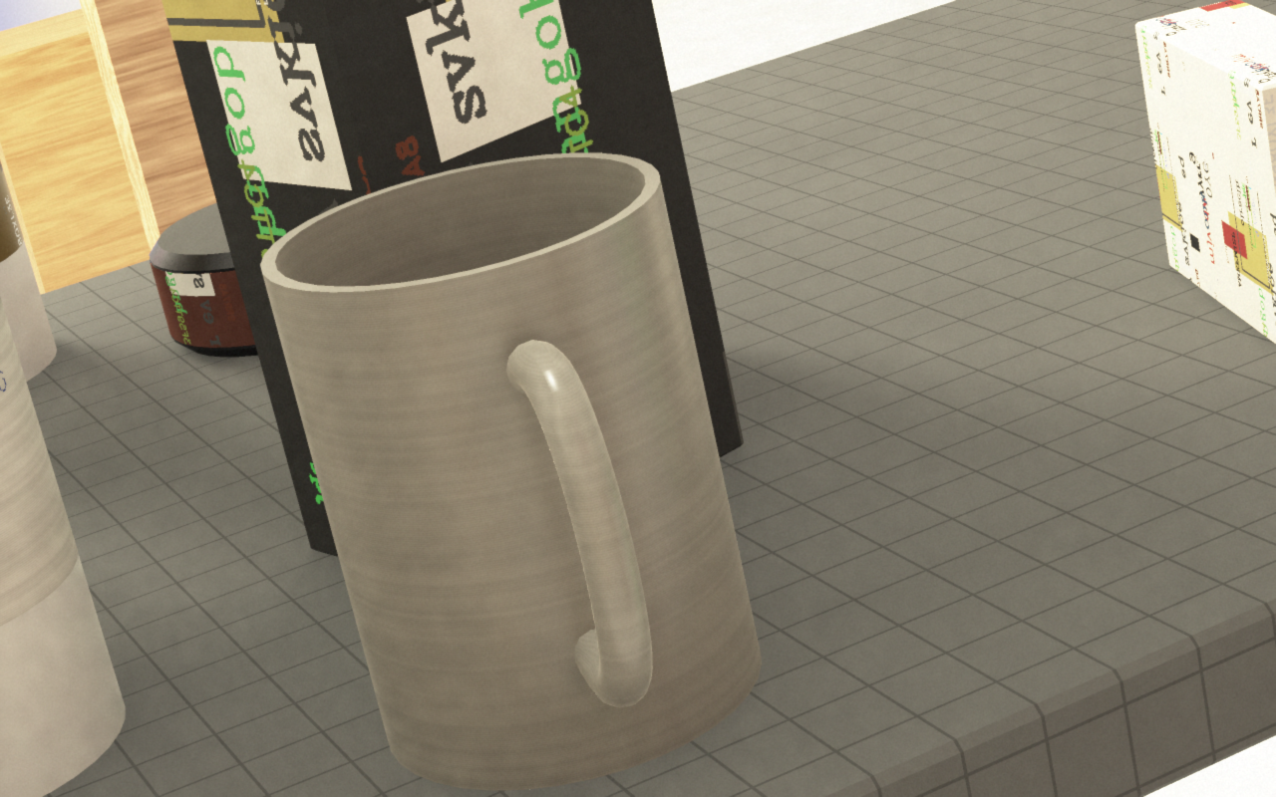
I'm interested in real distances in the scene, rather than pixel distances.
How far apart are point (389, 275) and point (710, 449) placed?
0.083 m

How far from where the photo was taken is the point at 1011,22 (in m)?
1.047

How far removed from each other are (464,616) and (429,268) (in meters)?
0.089

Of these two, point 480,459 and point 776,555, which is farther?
point 776,555

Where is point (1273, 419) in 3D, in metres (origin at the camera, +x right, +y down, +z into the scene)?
(0.150, 0.005, 0.621)

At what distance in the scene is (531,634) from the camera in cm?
51.2

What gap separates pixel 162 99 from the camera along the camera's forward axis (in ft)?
8.413

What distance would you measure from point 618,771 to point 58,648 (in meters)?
0.131

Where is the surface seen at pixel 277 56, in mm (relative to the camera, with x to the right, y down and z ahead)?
(-81, -77, 594)

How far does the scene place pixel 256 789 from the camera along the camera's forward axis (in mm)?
550

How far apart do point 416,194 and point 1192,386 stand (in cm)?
21.0

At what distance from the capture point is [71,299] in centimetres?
94.8

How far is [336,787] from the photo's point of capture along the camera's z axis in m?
0.543

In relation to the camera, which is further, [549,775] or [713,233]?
[713,233]

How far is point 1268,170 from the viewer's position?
2.091 ft

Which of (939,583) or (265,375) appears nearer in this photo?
(939,583)

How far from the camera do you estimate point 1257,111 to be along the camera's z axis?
2.082 ft
